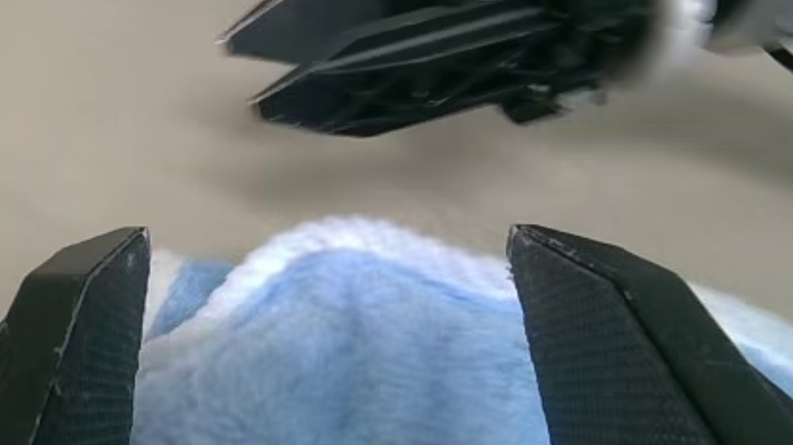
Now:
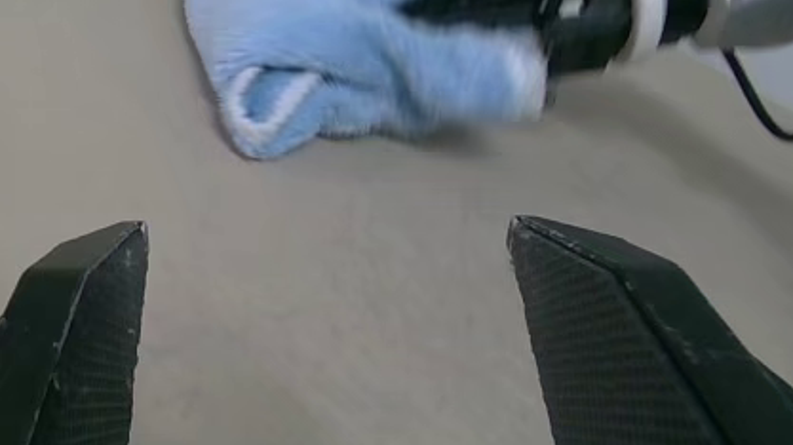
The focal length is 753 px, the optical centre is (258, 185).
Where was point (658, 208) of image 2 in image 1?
[676, 152]
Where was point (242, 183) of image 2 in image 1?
hidden
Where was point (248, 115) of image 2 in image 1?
hidden
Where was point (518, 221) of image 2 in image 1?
on the gripper
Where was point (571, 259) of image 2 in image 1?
on the gripper
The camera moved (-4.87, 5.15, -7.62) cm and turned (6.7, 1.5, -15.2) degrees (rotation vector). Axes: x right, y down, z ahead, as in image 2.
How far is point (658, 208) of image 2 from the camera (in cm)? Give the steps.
Match in image 1: (676, 152)
Lens distortion: small
Without the rotation = (676, 152) rotated by (-6.7, -1.5, 15.2) degrees = (637, 347)
Parallax in y = 347 - 208 = 139 px
Pixels from centre = 347 - 185 = 162 px
Depth = (focal length * move down - pixels from centre * move ahead) / parallax = (753 * 5.15 - 162 * (-7.62)) / 139 = (3877.95 - (-1234.44)) / 139 = 5112.39 / 139 = 36.8 cm
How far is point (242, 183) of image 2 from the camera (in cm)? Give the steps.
Match in image 1: hidden, so can't triangulate
Estimated depth ≈ 27.6 cm
